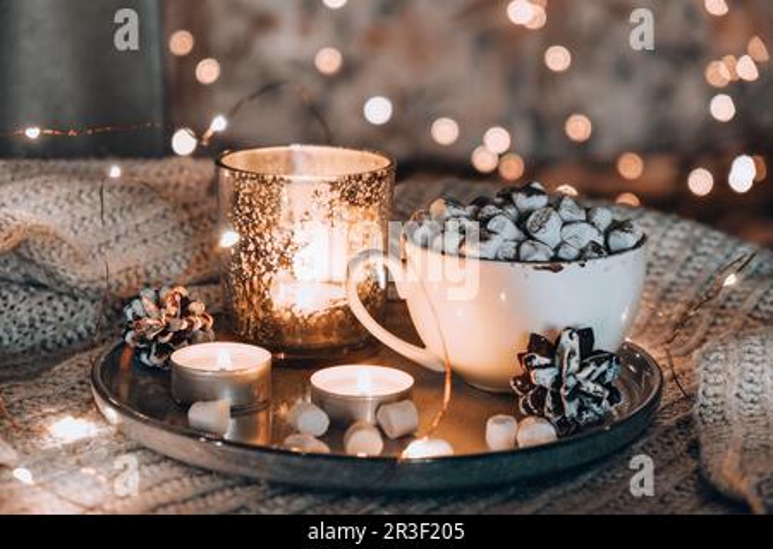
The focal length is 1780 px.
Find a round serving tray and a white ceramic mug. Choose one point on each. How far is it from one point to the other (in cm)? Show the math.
Round serving tray: pixel (359, 472), depth: about 63.6 cm
White ceramic mug: pixel (502, 306), depth: about 68.9 cm
Offset across the image: about 8.0 cm
Depth offset = 68.9 - 63.6 = 5.3 cm
Distance = sqrt(offset across the image^2 + depth offset^2) = sqrt(8.0^2 + 5.3^2) = 9.6 cm
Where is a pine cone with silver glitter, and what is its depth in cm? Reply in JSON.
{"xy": [567, 380], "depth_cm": 67.1}
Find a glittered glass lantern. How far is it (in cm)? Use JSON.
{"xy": [301, 244], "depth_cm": 74.4}
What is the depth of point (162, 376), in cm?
73.0
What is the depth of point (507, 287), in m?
0.69
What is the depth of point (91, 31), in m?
0.95
